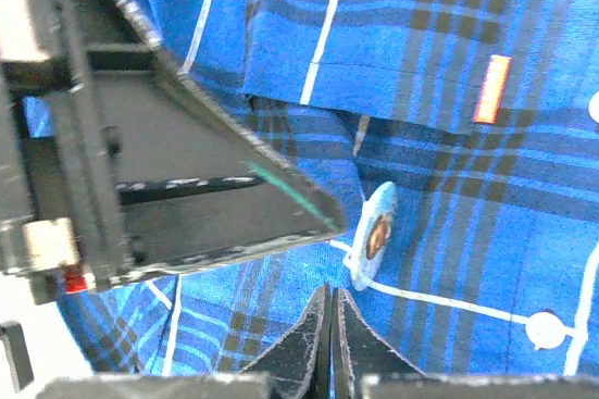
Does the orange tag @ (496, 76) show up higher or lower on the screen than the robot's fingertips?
higher

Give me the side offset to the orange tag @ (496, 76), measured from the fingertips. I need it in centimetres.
right by 6.4 centimetres

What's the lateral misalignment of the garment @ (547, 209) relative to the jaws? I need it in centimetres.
right by 7.7 centimetres

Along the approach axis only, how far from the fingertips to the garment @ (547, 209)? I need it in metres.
0.025 metres

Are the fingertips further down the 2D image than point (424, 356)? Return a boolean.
false

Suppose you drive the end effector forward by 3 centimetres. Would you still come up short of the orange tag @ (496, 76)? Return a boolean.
true

